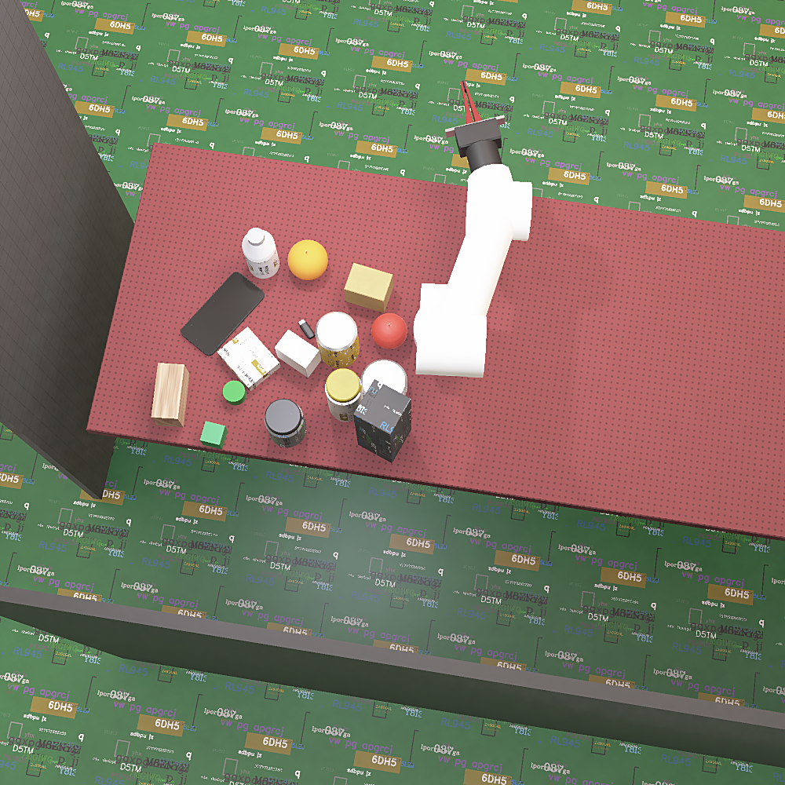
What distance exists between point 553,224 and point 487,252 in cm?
32.6

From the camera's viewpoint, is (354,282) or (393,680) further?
(354,282)

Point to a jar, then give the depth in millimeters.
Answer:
(343,394), 2163 millimeters

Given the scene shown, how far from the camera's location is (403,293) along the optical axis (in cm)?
236.0

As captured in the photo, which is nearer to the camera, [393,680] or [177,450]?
[393,680]

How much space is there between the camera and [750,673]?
285.8 cm

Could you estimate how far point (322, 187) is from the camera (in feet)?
7.946

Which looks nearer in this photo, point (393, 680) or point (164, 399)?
point (393, 680)

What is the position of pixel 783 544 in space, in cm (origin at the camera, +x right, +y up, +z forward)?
(90.6, -35.2, 293.7)

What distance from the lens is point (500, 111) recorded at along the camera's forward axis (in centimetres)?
325.5

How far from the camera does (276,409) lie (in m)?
2.200

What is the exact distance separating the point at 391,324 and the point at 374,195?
290 millimetres

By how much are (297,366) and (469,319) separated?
0.402m

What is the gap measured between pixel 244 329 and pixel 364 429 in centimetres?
35.5

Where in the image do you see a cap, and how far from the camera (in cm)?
[235,392], 228.4 cm

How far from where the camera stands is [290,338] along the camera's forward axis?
227.5cm

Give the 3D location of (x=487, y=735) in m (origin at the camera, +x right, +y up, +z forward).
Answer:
(0.211, -0.766, 2.827)

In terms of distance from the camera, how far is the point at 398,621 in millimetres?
2899

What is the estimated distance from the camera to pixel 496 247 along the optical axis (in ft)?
6.985
